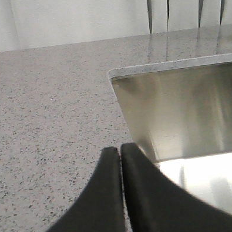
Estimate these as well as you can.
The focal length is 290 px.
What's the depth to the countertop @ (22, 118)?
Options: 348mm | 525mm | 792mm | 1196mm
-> 348mm
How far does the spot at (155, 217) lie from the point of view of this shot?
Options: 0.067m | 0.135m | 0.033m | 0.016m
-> 0.067m
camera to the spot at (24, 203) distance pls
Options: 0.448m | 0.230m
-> 0.230m
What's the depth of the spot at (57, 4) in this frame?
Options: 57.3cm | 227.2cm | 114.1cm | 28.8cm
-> 57.3cm
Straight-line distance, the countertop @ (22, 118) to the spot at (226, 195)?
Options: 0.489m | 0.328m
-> 0.328m
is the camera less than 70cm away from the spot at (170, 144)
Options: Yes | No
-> Yes
